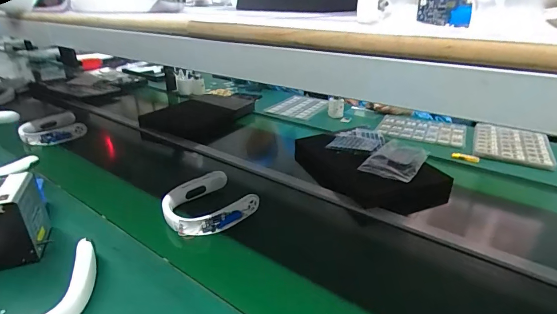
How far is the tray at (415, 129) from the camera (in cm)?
138.2
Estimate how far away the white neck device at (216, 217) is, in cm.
83.4
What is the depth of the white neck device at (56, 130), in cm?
129.5
